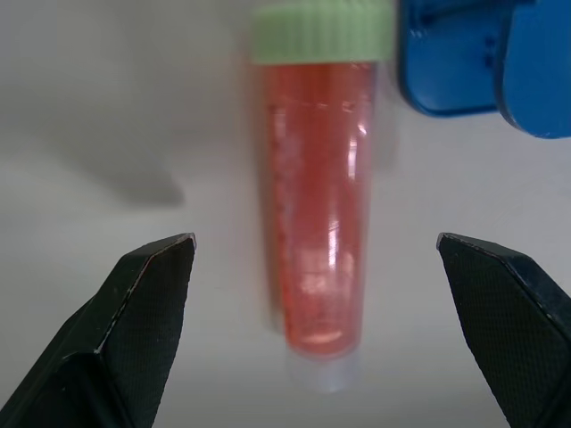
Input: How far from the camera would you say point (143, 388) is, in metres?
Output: It's roughly 0.068 m from the lens.
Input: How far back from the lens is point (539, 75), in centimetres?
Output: 6.8 cm, roughly.
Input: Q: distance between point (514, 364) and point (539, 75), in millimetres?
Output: It's about 57 mm.
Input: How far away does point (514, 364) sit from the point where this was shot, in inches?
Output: It's roughly 2.7 in from the lens.
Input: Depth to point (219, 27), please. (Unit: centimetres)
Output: That's 9.0 cm.
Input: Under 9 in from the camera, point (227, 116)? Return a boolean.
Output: true
